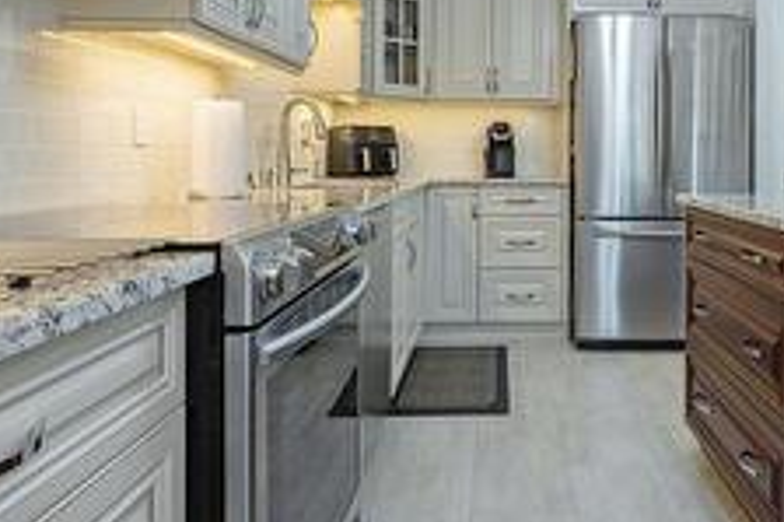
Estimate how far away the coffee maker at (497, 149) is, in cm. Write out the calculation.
Endpoints: (499, 121), (499, 179)
Actual span: about 34.9 cm
Apparent span = 179 - 121 = 58 px
Focal length: about 930 px
Depth = focal length * actual span / apparent span = 930 * 34.9 / 58 = 559.6 cm
